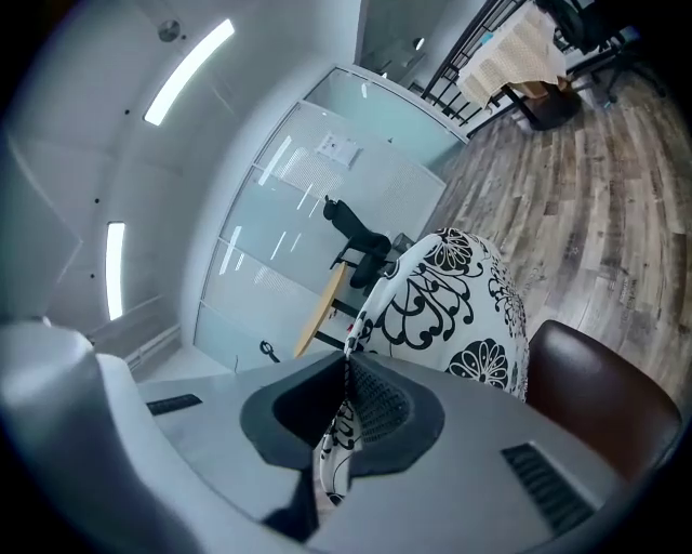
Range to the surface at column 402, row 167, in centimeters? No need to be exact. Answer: Depth: 193cm.
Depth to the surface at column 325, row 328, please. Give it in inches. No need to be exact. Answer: Somewhere near 85in.
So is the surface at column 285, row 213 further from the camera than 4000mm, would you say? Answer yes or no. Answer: No
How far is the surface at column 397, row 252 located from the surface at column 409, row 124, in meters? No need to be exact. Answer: approx 1.92m
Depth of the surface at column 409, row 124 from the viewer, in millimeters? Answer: Maybe 1819mm.
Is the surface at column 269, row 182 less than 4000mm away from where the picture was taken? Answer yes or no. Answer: Yes
